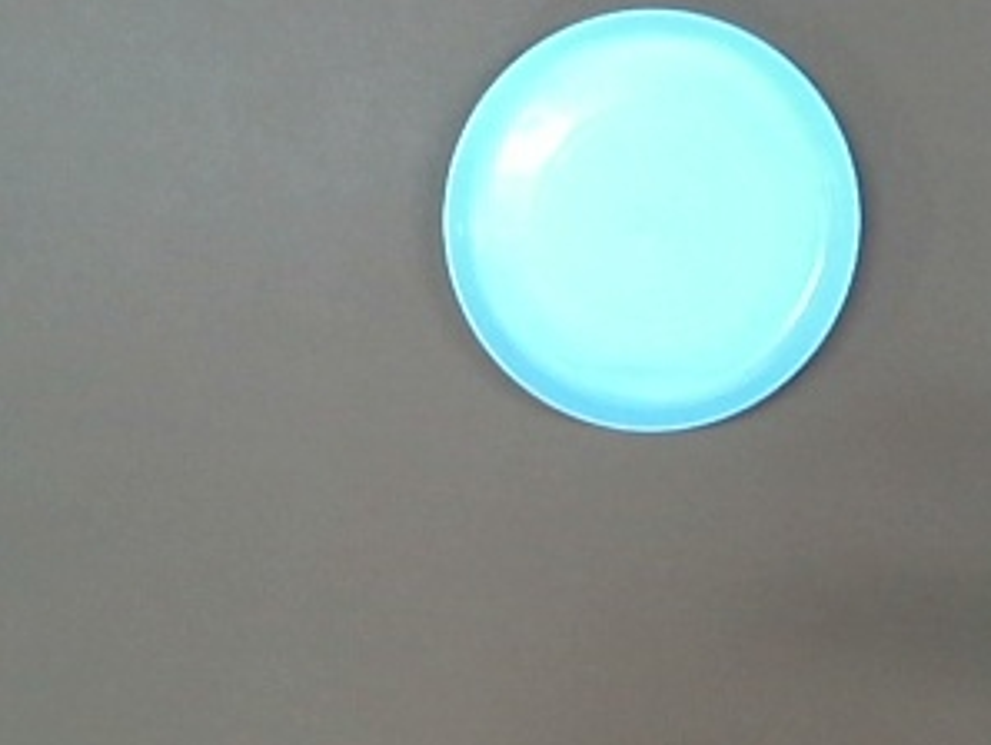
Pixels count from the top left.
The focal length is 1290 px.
Width of the light blue plate near x=653, y=224 please. Tell me briefly.
Answer:
Probably around 7.3 in.
Give me the range from the camera to the light blue plate near x=653, y=224. Answer in a sentence.
Answer:
It's roughly 22.9 in from the lens.
